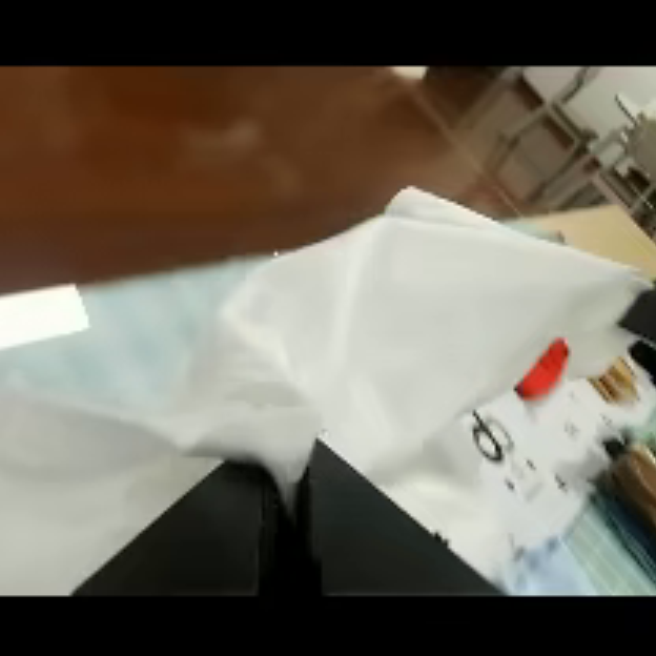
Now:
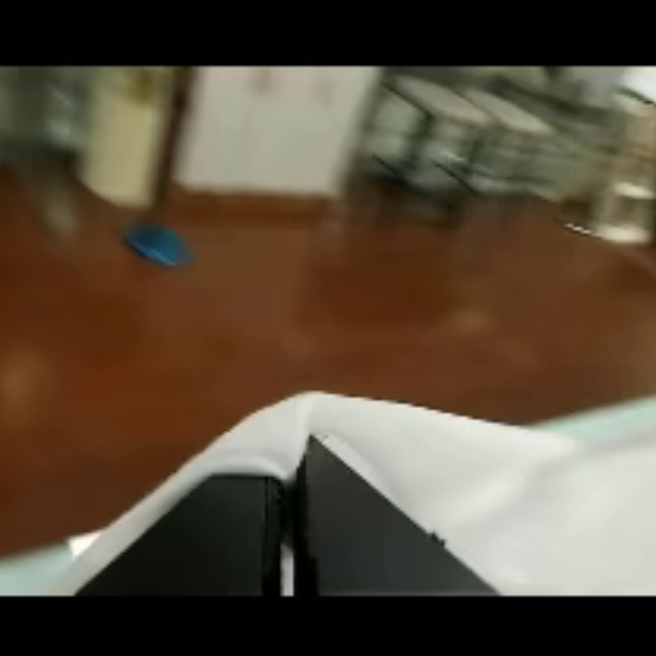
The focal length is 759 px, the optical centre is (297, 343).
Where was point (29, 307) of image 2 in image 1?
out of view
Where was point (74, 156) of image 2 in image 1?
out of view
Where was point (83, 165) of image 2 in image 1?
out of view
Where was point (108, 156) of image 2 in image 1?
out of view
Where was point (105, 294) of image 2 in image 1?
out of view
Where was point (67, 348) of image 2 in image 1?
out of view
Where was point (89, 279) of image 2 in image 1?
out of view
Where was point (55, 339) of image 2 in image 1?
out of view
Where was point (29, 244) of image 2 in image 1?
out of view
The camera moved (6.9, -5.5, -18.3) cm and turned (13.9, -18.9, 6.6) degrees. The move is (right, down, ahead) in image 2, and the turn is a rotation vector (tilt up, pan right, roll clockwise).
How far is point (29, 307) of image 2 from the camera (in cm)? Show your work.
In image 1: out of view, so can't triangulate
Depth by eye ~ 141.7 cm
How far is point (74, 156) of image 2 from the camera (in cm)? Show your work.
In image 1: out of view, so can't triangulate
Depth by eye ~ 187.9 cm
